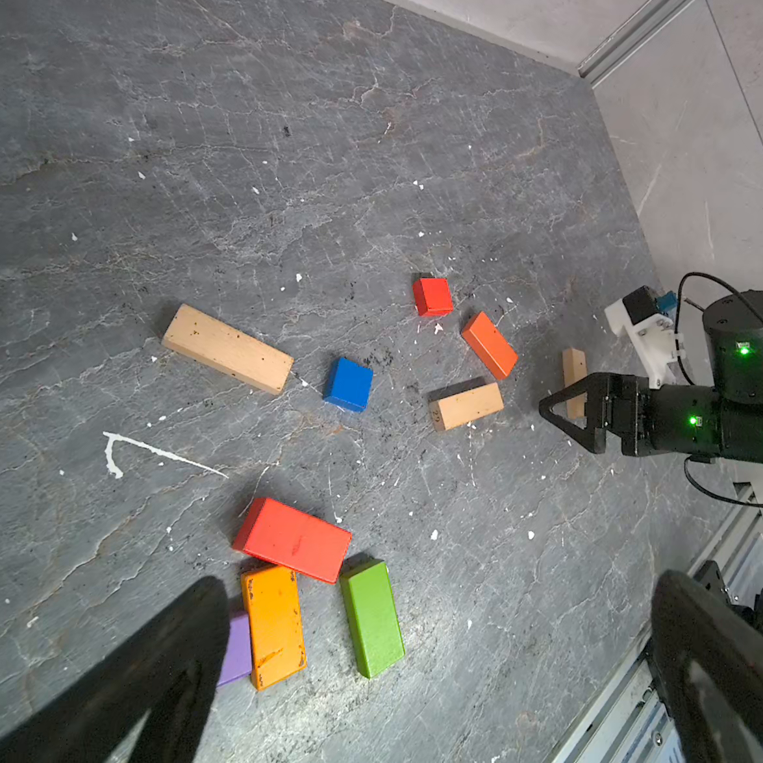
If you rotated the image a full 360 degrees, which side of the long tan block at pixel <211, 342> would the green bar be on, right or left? right
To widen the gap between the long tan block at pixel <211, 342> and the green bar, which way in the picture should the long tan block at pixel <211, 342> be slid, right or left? left
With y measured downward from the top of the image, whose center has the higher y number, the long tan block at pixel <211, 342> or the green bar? the green bar
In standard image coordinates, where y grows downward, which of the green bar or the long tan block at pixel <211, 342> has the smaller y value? the long tan block
